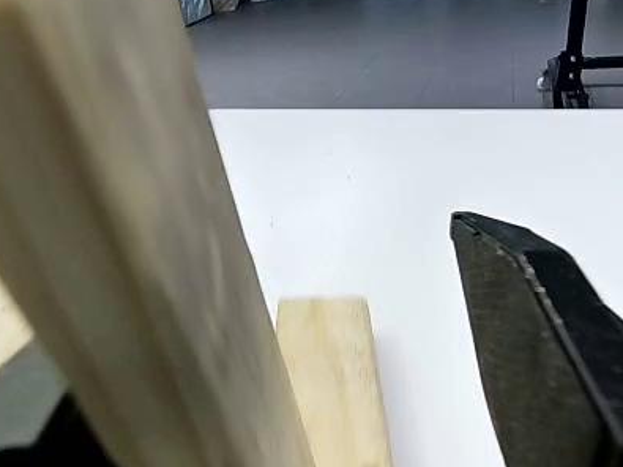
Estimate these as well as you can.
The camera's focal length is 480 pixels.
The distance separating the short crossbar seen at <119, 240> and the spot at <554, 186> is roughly 277 mm.
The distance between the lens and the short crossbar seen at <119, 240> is 45 mm.
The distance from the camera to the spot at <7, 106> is 37 mm.
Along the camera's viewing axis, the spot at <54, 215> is 42 mm out.
